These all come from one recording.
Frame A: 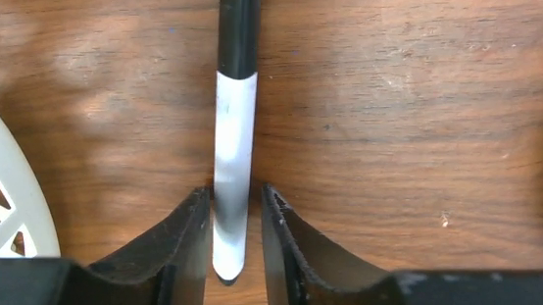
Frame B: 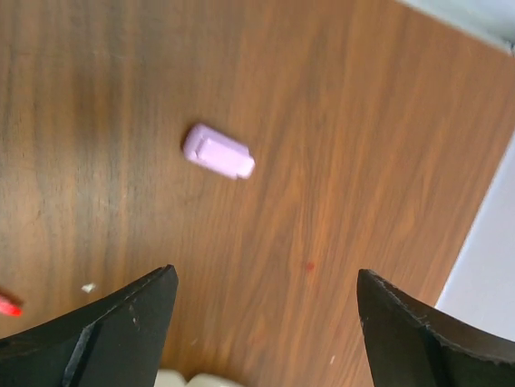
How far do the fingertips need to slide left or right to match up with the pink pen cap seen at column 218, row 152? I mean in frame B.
left: 3.3 cm
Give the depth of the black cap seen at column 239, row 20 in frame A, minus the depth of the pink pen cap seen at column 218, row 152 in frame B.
-11.9 cm
